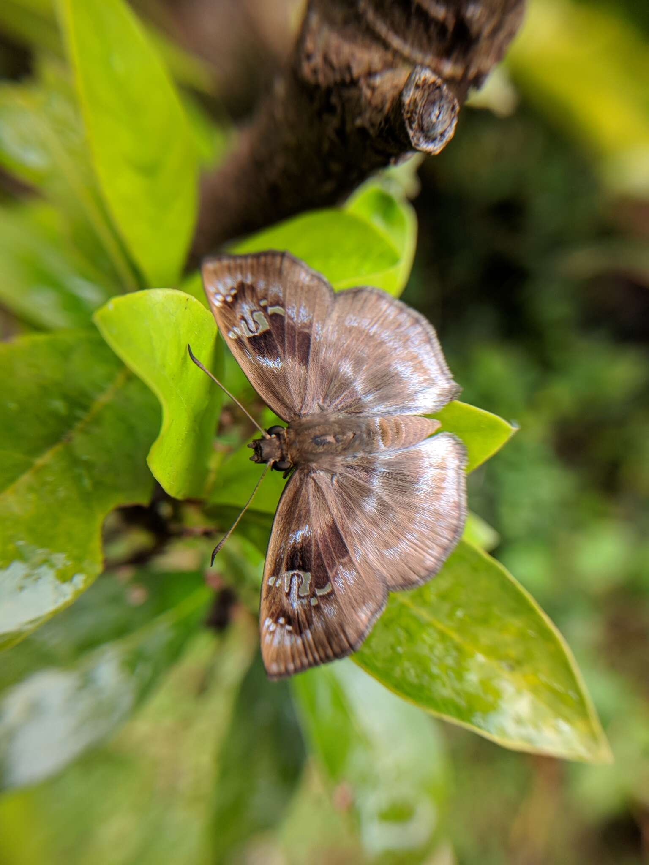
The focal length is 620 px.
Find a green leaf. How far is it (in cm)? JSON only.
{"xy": [485, 661], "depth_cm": 6.0}
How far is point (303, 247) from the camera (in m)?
0.068
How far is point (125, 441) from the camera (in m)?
0.063
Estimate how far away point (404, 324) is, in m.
0.064
